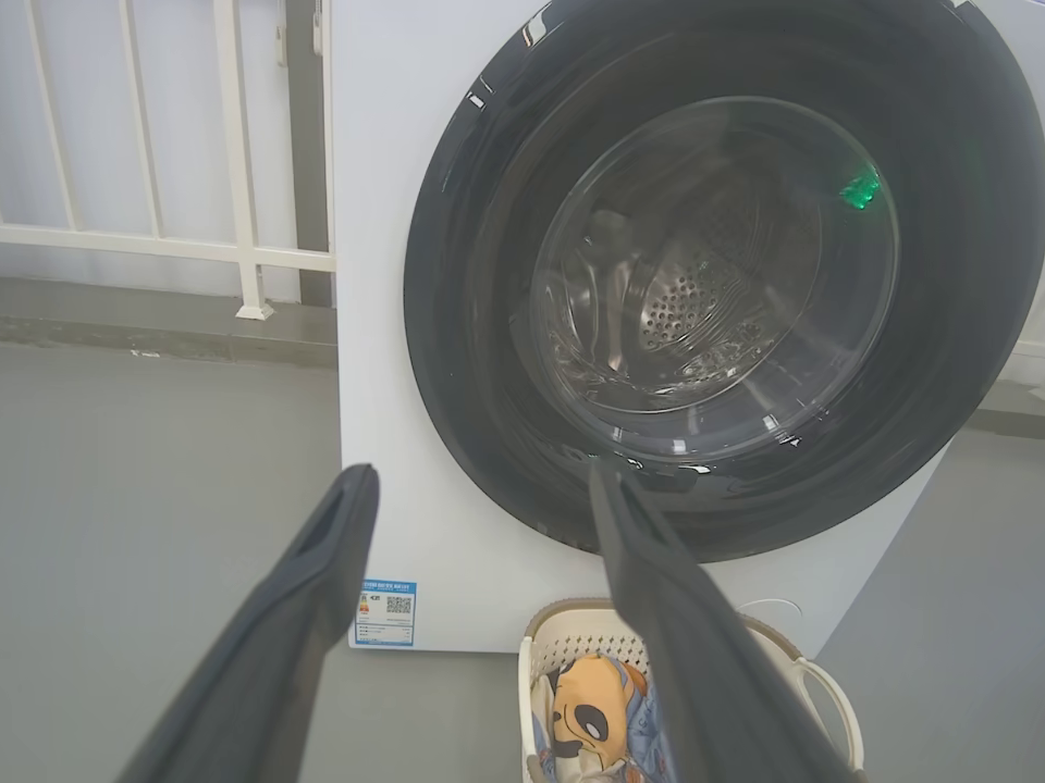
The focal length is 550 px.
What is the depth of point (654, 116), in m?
0.372
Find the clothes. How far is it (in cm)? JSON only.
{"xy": [591, 707], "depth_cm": 51.7}
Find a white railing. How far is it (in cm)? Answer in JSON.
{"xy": [76, 234], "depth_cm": 111.5}
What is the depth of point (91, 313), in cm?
118.0
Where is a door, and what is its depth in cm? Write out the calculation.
Location: (477, 327)
Endpoints: (404, 281), (1035, 281)
Span in pixels = 1035 - 404 = 631 px
Physical span ≈ 46.1 cm
Depth = focal length * physical span / span in pixels = 550 * 46.1 / 631 = 40.2 cm
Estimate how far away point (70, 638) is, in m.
0.594
